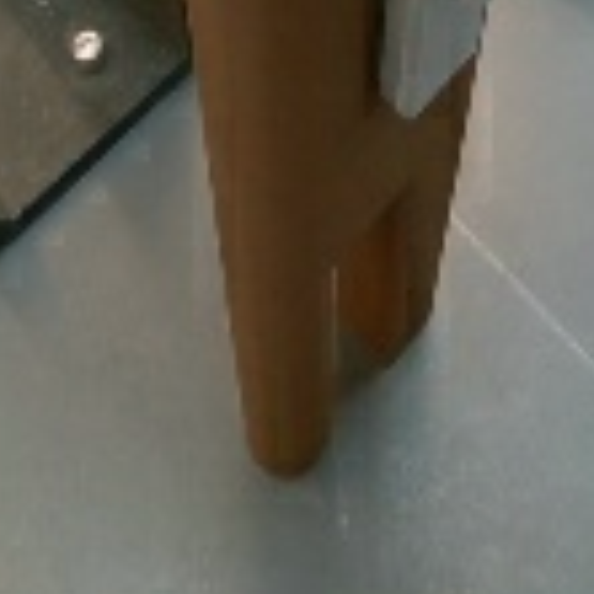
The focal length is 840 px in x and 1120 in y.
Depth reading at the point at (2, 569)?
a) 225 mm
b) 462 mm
a) 225 mm

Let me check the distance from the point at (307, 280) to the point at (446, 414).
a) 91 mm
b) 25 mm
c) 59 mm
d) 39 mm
a) 91 mm

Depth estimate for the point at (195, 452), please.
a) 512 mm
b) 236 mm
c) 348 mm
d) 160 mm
b) 236 mm

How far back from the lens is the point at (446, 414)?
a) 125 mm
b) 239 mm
b) 239 mm

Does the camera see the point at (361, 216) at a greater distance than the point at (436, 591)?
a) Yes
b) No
b) No

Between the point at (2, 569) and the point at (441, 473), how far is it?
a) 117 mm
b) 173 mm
a) 117 mm

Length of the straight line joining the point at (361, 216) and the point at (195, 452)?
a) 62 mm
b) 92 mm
b) 92 mm

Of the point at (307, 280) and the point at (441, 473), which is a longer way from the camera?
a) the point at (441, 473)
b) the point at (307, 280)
a) the point at (441, 473)

